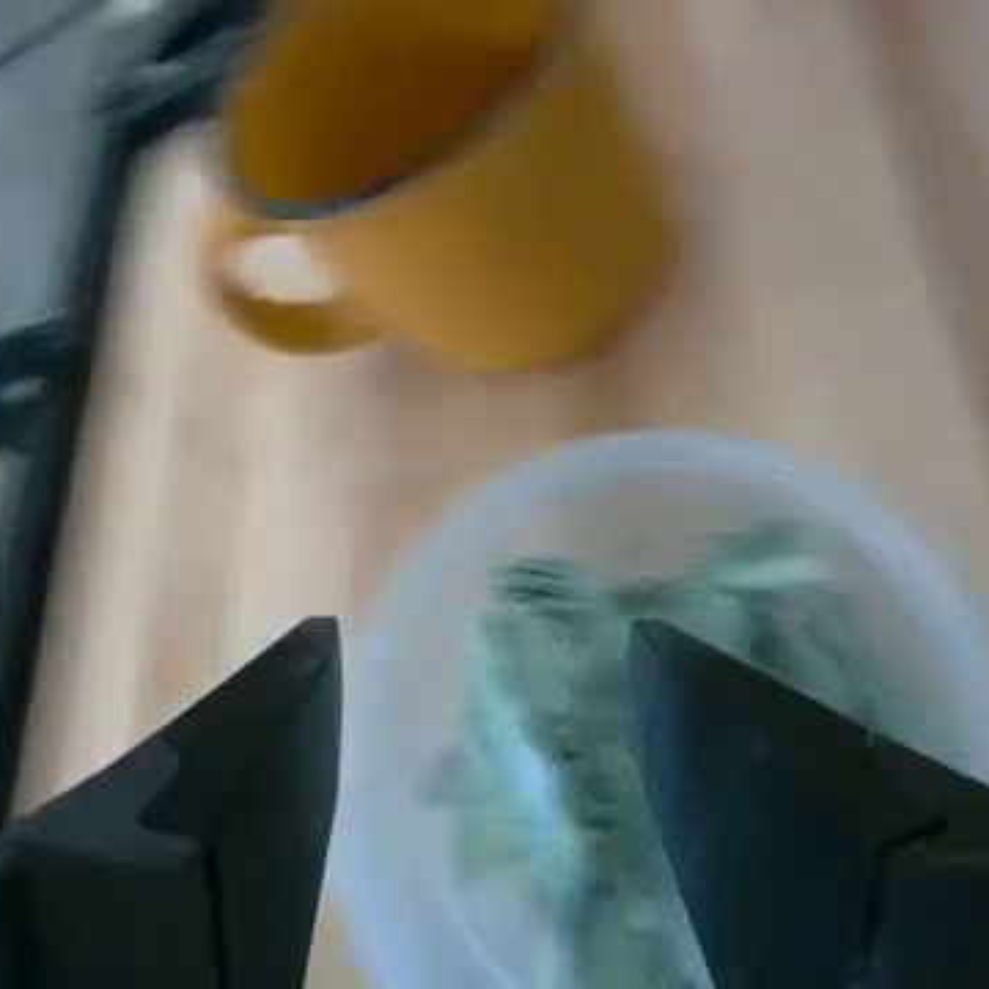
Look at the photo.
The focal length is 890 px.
Moving straight along its axis, the tool tip reaches the level of the orange mug after four inches.
The gripper, to aim squarely at the orange mug, must move in the image up.
